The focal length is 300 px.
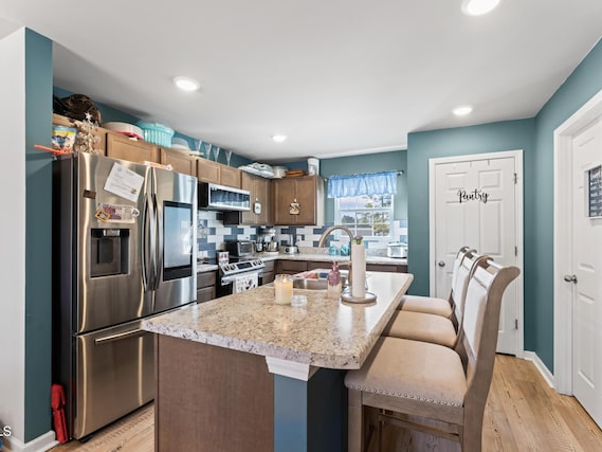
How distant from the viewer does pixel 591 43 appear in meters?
1.74

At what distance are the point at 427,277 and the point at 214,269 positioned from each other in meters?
2.31

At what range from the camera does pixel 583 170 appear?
2.04 metres

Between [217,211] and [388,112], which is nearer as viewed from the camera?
[388,112]

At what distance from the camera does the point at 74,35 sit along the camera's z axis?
1.81m

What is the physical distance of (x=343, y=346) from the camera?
93 cm

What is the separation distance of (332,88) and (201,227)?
2.35 m

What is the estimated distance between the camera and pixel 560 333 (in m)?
2.28

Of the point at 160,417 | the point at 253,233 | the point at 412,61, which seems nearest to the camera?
the point at 160,417

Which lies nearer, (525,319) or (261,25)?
(261,25)

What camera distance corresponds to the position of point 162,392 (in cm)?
123

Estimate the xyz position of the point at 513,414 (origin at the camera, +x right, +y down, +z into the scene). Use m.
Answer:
(1.46, 1.29, 2.01)

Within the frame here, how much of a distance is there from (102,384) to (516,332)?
3.53 metres

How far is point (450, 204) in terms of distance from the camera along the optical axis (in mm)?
3203

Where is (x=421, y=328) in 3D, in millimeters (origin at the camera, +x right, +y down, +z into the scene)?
(697, 589, 1713)

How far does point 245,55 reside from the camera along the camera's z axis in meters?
1.97

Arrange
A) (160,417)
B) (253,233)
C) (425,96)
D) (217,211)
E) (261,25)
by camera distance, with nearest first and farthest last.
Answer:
1. (160,417)
2. (261,25)
3. (425,96)
4. (217,211)
5. (253,233)

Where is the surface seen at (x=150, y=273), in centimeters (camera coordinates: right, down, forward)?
(-108, 34, 224)

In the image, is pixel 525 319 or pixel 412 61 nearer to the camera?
pixel 412 61

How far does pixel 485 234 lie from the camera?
304cm

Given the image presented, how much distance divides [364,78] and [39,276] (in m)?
2.45

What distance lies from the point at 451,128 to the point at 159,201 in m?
2.96

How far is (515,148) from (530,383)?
216cm
